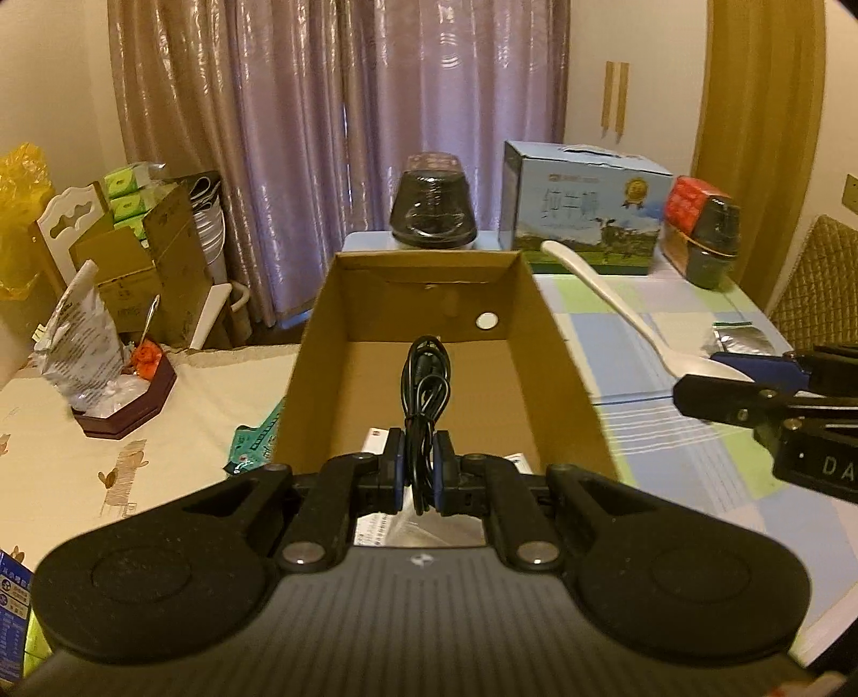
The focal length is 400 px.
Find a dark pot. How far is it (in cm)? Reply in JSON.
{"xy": [433, 204], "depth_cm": 52.3}
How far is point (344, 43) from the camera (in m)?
1.08
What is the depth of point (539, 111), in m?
1.28
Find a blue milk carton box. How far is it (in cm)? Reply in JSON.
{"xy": [584, 207], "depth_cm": 56.8}
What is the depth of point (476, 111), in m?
1.28
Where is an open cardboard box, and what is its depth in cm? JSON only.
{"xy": [557, 343], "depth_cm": 32.4}
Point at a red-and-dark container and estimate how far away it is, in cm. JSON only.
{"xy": [708, 225], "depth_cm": 55.6}
